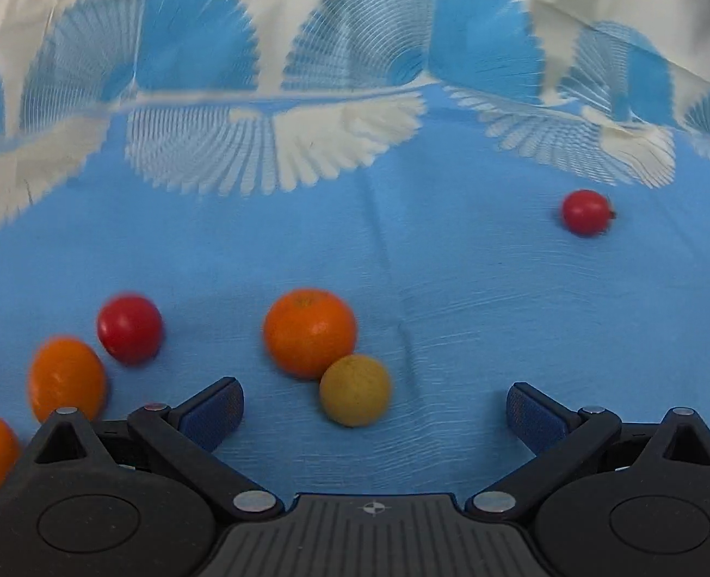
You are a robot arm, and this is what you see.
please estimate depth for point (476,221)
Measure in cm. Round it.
roughly 22 cm
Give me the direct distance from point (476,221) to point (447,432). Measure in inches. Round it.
roughly 5 in
